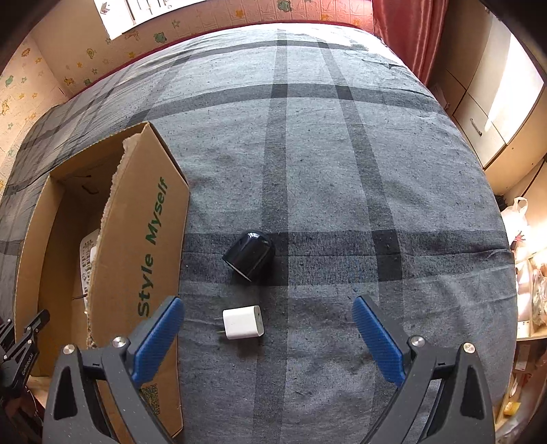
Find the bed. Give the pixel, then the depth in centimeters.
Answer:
[342, 154], 24.2 centimeters

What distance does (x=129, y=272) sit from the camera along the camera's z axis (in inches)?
5.06

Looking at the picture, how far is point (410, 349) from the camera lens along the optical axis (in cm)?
6.1

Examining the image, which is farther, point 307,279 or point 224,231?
point 224,231

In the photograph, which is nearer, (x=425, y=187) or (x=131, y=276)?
(x=131, y=276)

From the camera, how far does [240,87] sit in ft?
1.06

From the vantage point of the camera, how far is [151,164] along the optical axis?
0.527 ft

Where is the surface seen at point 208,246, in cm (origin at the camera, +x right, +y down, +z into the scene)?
(-6.5, 1.0, 21.6)

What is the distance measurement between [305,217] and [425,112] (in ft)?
1.09

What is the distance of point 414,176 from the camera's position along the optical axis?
220 mm

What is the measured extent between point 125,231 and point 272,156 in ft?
0.62

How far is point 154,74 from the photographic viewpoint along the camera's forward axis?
0.43 metres

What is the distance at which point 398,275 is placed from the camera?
0.595 feet

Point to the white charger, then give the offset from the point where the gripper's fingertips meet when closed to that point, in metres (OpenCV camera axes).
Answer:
[243, 322], offset (-0.024, 0.036, 0.038)

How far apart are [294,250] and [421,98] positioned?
41.4cm

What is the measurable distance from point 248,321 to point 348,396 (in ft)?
0.41

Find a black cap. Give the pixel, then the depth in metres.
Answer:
(249, 254), 0.180 metres

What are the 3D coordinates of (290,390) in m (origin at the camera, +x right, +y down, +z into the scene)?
(0.019, 0.141, 0.155)

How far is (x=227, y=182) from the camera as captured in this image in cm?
24.5
